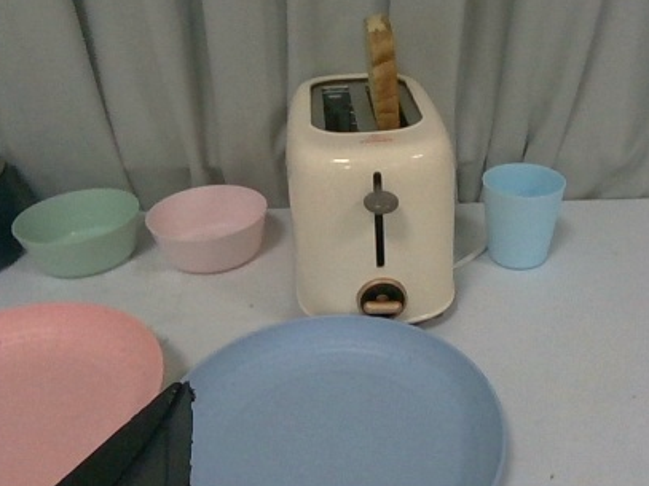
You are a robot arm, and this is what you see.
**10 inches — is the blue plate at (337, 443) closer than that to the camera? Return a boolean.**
false

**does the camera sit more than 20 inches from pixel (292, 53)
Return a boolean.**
true

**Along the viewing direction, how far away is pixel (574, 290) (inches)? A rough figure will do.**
22 inches

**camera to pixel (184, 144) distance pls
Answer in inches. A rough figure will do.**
26 inches

